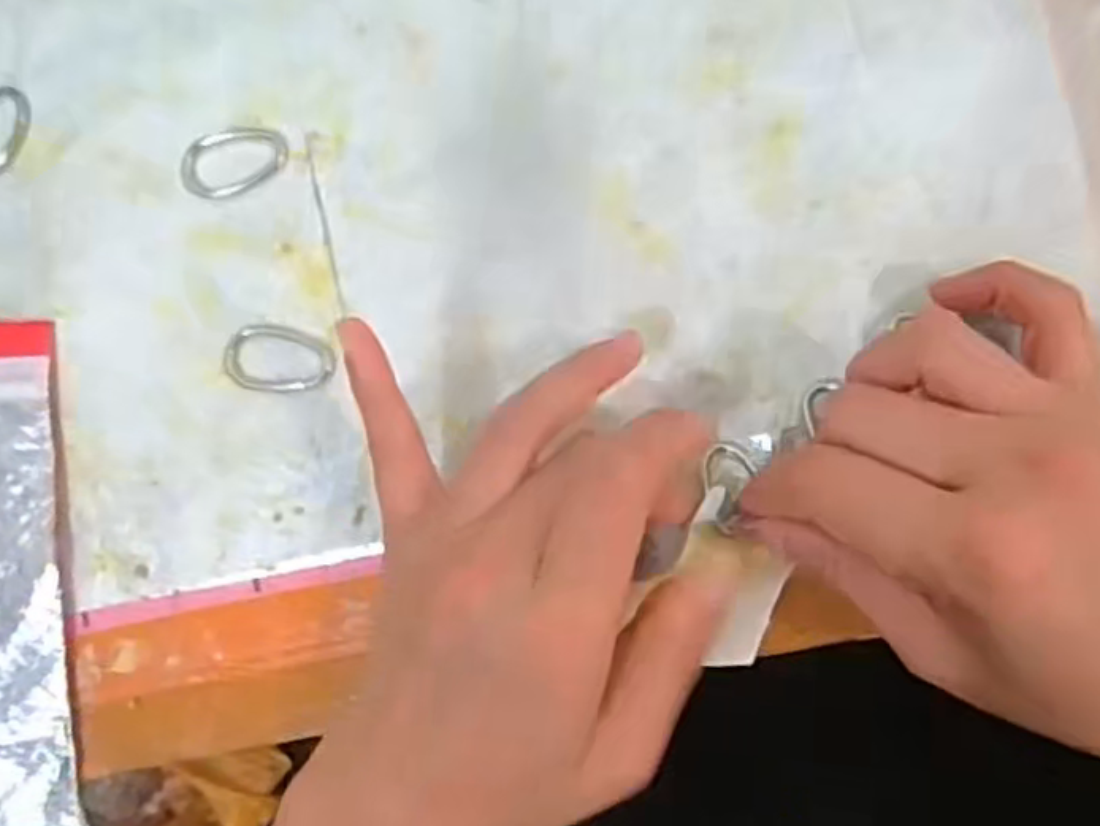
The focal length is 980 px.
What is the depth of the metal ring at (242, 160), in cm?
30.8
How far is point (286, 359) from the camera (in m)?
0.299
